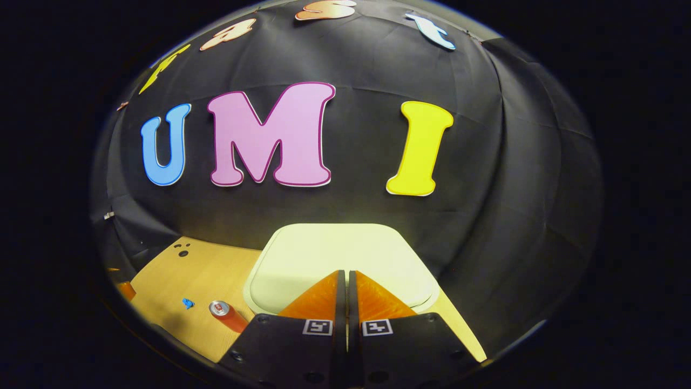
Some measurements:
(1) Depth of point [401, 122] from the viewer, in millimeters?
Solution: Point [401, 122] sits about 373 mm away.
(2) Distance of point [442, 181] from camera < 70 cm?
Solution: yes
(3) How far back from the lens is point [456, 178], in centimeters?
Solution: It's about 45.4 cm away.
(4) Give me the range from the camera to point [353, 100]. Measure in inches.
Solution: Maybe 13.5 in.
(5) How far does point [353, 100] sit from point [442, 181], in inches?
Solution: Around 13.9 in.
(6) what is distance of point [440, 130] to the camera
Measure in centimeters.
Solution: Estimated at 37.9 cm.
